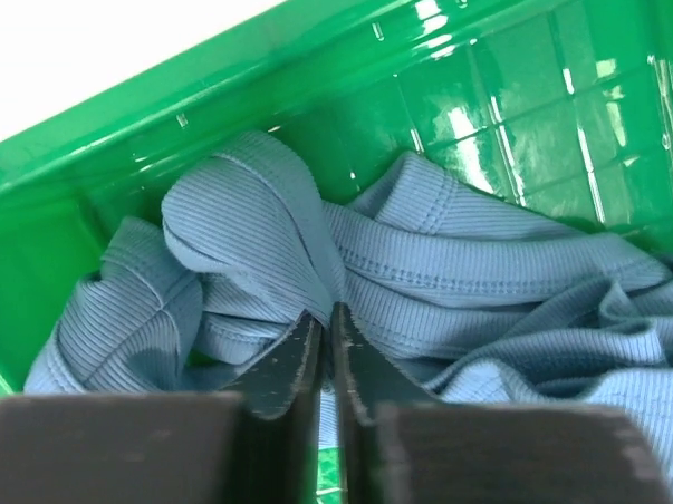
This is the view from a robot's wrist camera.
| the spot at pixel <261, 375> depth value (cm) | 8.5 |
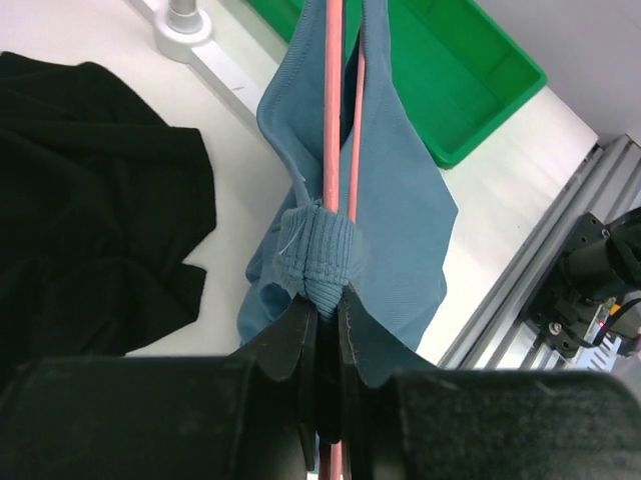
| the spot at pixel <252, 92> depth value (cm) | 39.5 |
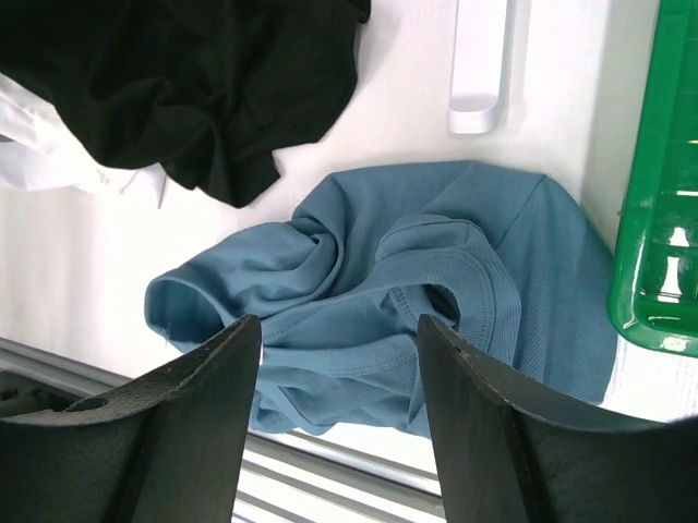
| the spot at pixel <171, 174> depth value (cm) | 35.4 |
